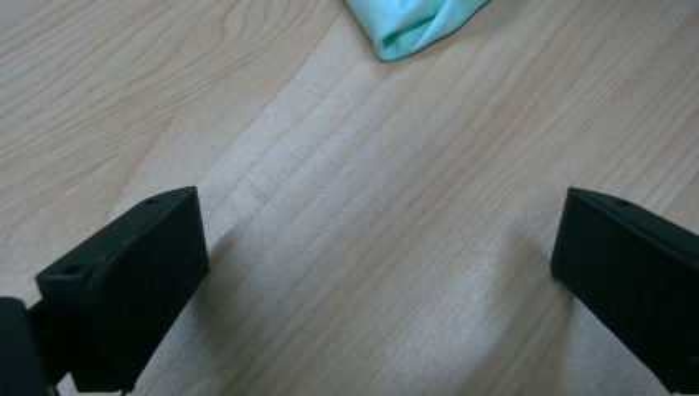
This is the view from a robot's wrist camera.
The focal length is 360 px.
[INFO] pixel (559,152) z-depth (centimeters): 10.9
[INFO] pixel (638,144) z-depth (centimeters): 11.0
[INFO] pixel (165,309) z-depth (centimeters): 6.7
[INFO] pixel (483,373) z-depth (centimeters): 8.4
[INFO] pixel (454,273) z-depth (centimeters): 9.4
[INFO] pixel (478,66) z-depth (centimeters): 12.3
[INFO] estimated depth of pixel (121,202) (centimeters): 10.2
